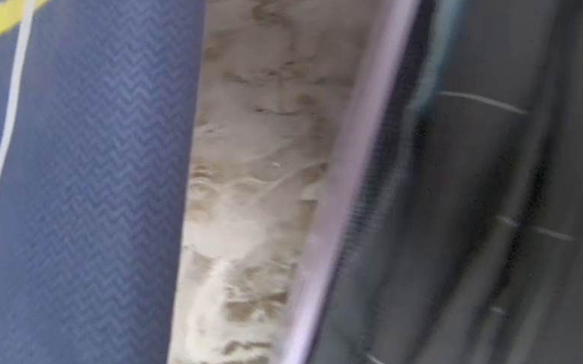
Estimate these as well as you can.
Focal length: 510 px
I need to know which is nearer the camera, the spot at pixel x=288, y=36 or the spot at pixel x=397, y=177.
spot at pixel x=397, y=177
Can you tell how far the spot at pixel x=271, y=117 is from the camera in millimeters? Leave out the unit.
273
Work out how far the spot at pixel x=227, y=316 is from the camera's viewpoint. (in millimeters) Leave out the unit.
269
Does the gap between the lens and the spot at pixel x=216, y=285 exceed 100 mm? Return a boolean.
True
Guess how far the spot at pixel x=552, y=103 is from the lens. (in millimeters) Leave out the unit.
219
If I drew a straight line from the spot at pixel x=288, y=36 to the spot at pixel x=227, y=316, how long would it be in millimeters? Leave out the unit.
140
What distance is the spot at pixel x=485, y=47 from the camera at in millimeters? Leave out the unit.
215
